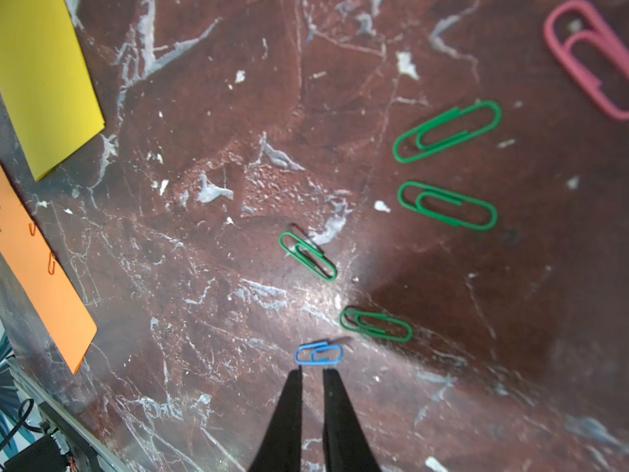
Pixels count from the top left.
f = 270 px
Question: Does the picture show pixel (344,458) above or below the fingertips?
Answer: Below

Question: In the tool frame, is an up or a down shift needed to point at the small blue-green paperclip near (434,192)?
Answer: Up

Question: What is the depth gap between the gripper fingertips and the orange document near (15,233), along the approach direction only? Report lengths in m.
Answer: Approximately 0.210 meters

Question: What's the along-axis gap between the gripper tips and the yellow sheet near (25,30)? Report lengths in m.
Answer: Approximately 0.158 meters

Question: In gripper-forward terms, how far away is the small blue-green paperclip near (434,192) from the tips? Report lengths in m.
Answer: Approximately 0.017 meters

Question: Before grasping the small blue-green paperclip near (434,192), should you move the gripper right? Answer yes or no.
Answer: Yes

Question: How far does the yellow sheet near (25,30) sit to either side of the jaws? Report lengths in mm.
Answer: Left: 200 millimeters

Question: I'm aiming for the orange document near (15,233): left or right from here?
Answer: Left

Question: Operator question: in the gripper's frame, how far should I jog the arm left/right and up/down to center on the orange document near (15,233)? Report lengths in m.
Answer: Left: 0.347 meters, then down: 0.051 meters

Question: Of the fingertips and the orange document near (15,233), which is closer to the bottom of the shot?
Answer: The fingertips

